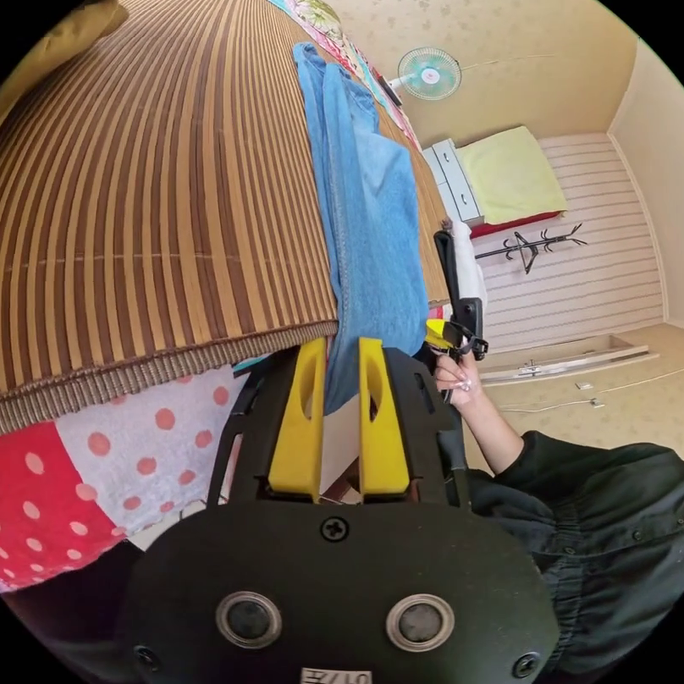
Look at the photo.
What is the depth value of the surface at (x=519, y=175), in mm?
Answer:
2138 millimeters
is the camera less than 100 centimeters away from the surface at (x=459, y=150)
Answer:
Nope
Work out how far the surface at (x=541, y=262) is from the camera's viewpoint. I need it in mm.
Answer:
2639 millimeters
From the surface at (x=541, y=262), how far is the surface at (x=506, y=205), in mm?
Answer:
1026 millimeters
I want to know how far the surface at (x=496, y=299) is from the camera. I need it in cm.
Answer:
320.3 centimeters
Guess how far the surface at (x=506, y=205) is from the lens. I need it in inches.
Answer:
93.4 inches
